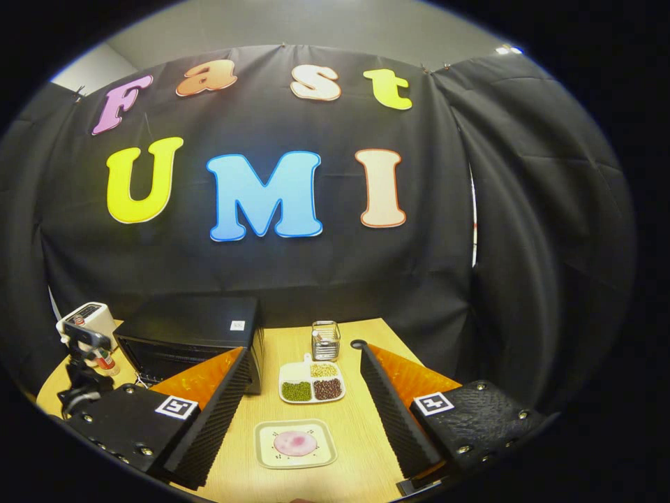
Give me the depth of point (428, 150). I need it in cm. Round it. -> 71 cm
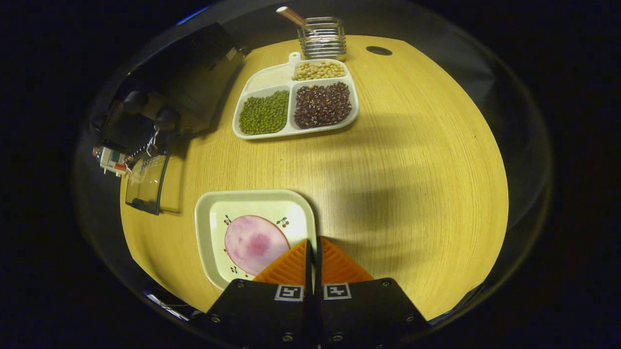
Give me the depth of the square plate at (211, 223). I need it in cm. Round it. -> 16 cm
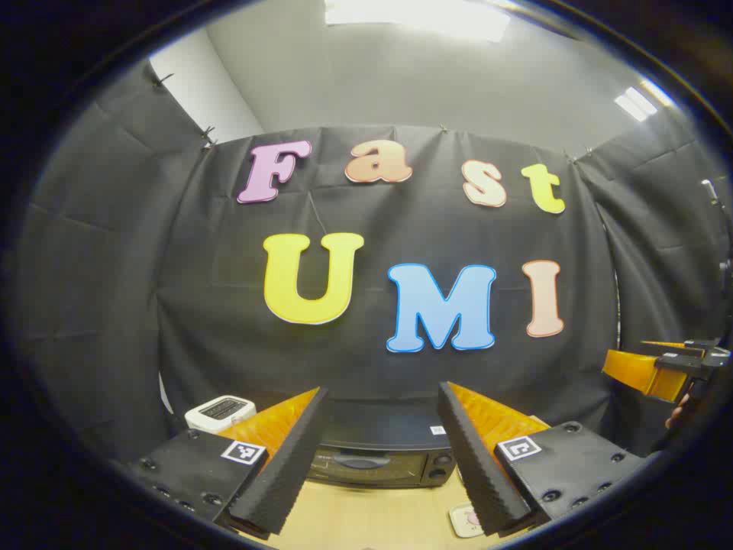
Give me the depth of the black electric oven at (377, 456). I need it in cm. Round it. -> 37 cm
